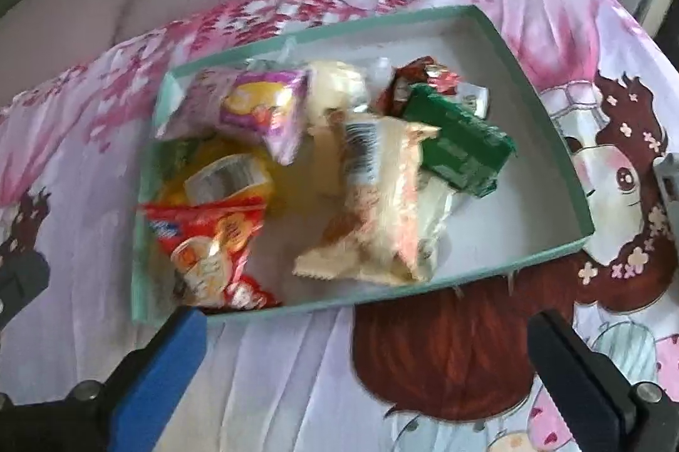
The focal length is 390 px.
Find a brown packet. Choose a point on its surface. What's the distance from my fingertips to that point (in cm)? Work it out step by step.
Where the fingertips would meet: at (367, 303), depth ≈ 12.9 cm
Brown packet: at (373, 240), depth ≈ 18.6 cm
Ahead = object depth − fingertip depth = 18.6 − 12.9 = 5.7 cm
Right of the fingertips ≈ 0.3 cm
Down from the fingertips ≈ -1.6 cm
Total distance = √(ahead² + right² + down²) = √(5.7² + 0.3² + (-1.6)²) = 5.9 cm
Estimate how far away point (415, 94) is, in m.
0.234
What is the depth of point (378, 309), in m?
0.226
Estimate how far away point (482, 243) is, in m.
0.236
